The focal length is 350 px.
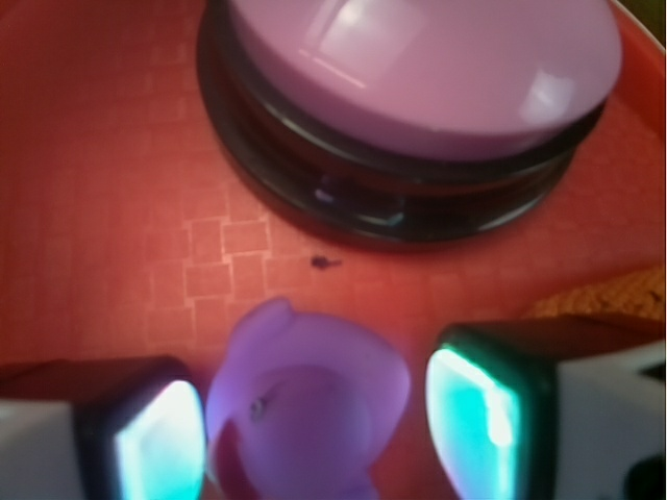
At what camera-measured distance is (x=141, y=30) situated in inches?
3.35

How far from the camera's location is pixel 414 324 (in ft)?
0.236

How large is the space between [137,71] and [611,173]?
0.408 feet

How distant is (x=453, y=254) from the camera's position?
0.076m

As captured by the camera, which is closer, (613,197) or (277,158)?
(277,158)

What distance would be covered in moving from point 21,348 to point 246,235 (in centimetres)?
5.3

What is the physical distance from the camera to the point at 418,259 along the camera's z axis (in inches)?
2.95

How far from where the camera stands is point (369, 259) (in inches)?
2.93

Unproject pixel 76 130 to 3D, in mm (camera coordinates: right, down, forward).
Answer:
(-57, -30, 78)

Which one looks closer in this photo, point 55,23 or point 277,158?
point 277,158

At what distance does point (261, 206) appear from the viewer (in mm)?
76

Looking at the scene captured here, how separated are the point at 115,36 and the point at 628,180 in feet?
0.462

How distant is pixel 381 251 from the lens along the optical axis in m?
0.074

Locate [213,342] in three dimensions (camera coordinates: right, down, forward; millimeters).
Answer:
(-21, 18, 69)

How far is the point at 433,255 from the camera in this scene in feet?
0.247

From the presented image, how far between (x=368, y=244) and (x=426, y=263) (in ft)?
0.048

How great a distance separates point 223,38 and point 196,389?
64 millimetres

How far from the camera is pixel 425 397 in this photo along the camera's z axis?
0.225 ft

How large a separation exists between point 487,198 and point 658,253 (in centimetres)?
5.9

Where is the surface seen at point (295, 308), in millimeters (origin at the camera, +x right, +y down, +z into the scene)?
(-4, 11, 71)
